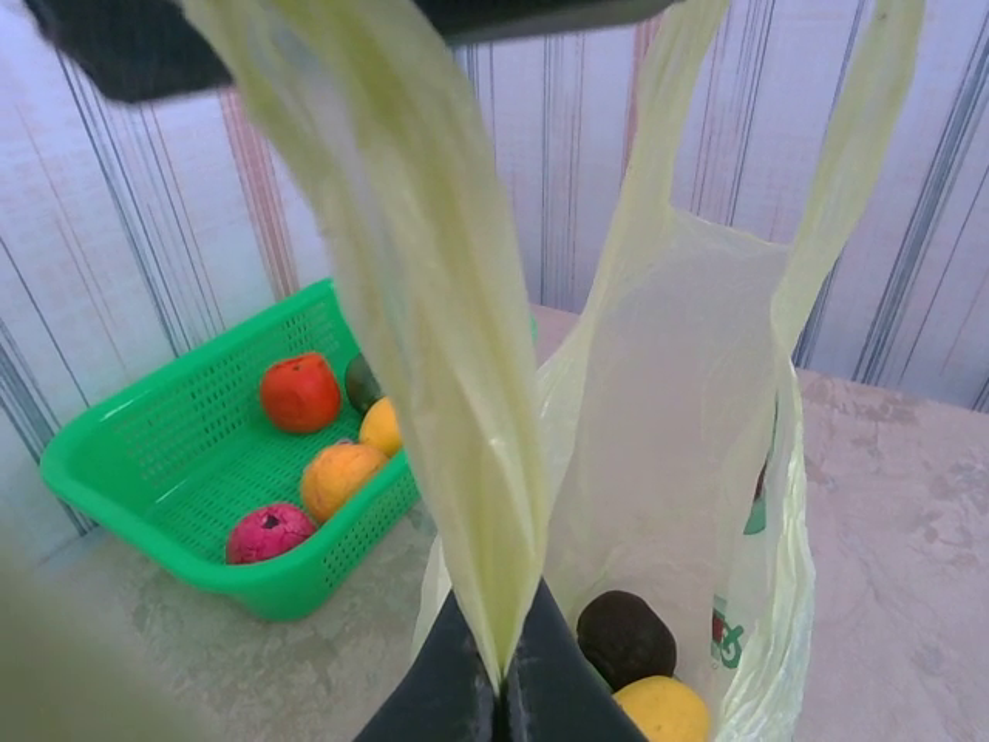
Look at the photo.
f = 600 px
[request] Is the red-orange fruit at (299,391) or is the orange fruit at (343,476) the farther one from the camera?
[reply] The red-orange fruit
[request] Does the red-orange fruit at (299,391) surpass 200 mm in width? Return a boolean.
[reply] False
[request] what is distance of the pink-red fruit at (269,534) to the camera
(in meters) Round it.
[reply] Approx. 0.41 m
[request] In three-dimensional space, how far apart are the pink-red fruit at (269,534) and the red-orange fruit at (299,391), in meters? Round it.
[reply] Approx. 0.18 m
